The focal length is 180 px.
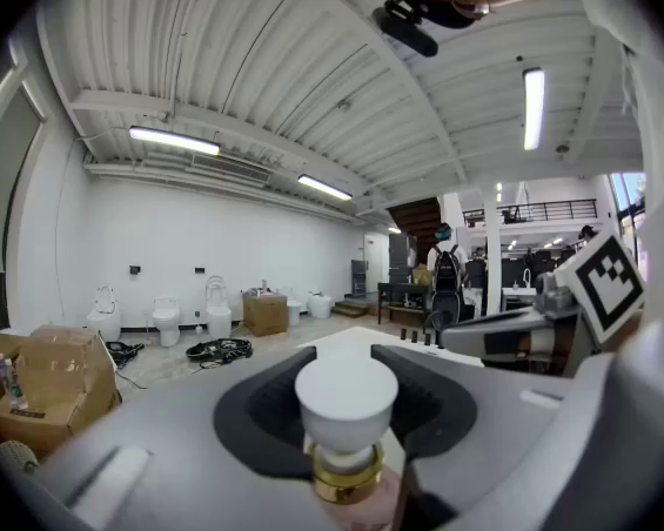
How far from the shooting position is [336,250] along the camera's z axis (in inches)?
190.04

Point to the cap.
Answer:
(344, 402)

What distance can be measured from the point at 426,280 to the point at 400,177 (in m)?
2.033

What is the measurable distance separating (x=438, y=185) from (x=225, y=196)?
158.10 inches

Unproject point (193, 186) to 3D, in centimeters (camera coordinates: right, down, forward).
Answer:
(-240.4, -134.5, 247.1)

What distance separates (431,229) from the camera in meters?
4.113

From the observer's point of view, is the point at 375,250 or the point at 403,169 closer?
the point at 403,169

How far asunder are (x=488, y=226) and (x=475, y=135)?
1.475 meters

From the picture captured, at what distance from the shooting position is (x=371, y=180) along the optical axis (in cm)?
317.7

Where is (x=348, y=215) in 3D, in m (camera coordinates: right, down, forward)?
(0.425, -1.311, 4.493)

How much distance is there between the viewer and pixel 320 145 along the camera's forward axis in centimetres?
221.3

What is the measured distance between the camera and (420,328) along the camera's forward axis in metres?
3.088

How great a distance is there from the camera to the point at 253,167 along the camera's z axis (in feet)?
8.137

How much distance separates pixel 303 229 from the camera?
13.506 feet

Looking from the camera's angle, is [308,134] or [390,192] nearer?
[308,134]

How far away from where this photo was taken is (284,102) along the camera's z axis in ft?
4.814

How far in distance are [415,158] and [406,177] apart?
0.699 m

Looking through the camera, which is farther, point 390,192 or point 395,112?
point 390,192
